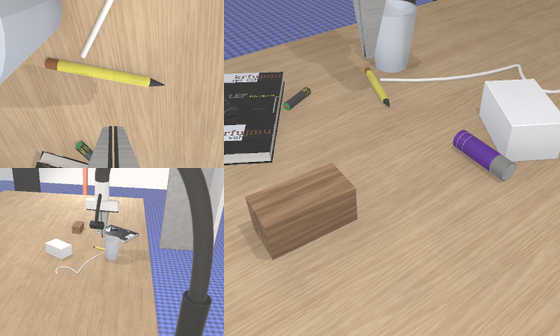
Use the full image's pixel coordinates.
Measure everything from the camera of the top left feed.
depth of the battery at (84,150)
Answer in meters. ~0.17 meters
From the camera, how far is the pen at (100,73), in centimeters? ~13 centimeters
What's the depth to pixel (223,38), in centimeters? ~12 centimeters
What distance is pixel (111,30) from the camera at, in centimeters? ~12 centimeters
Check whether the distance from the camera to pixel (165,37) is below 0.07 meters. No
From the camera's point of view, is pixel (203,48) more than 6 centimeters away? Yes
